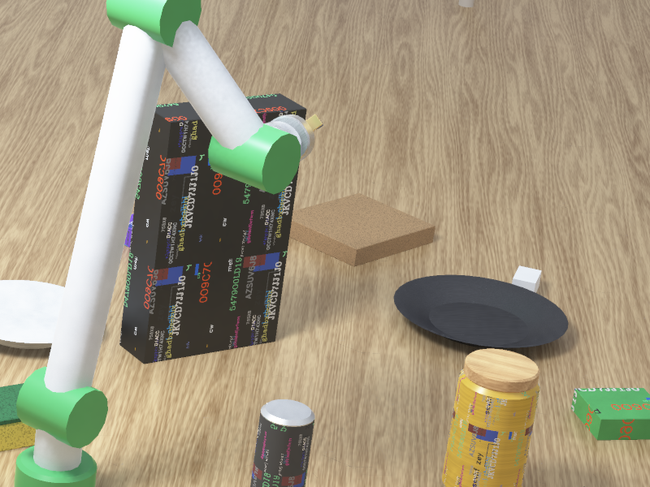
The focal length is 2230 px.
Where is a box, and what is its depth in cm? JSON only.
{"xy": [358, 229], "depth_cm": 293.4}
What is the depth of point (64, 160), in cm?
310.2
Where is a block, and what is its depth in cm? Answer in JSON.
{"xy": [527, 278], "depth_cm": 285.4}
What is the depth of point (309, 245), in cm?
292.1
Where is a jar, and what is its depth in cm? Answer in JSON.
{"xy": [491, 420], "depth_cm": 227.1}
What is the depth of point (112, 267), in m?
2.139
